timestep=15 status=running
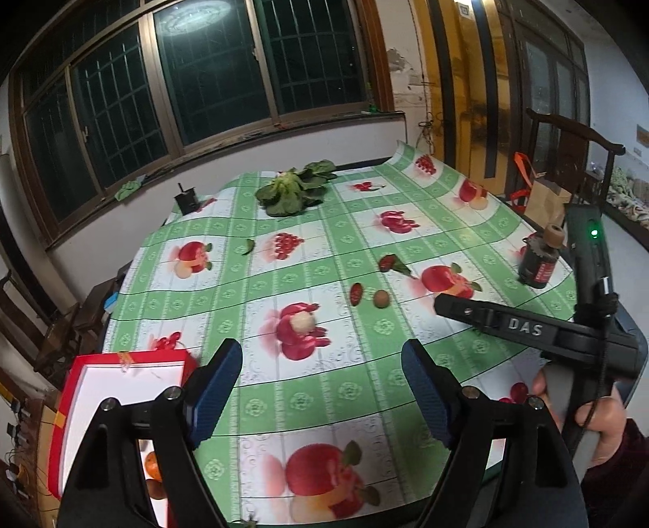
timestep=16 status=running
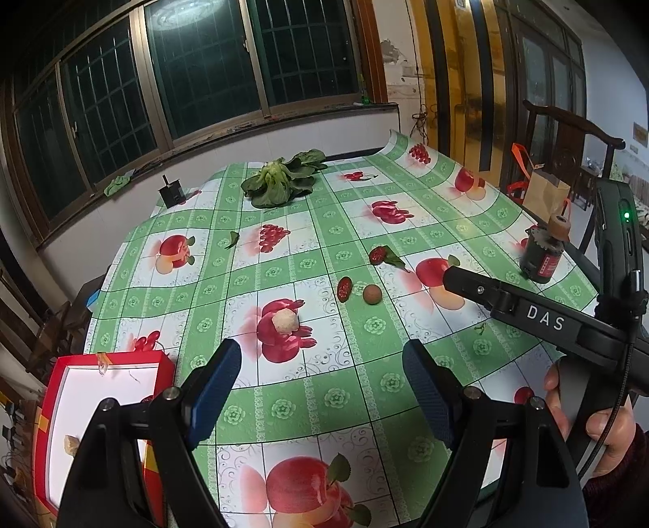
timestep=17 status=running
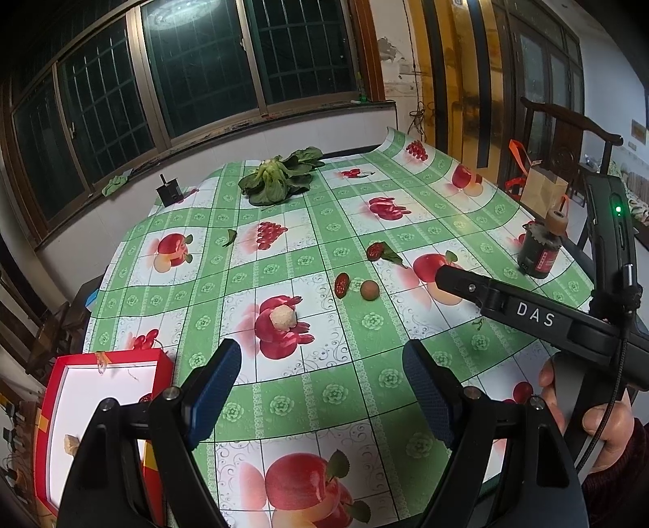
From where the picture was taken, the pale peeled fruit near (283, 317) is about 10.1 inches away.
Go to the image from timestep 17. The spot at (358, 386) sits 8.1 inches from the camera.
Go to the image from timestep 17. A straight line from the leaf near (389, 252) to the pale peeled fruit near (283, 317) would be 6.6 inches long.
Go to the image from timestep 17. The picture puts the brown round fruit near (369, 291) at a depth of 10.5 inches.
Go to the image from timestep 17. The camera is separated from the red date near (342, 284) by 11.2 inches.
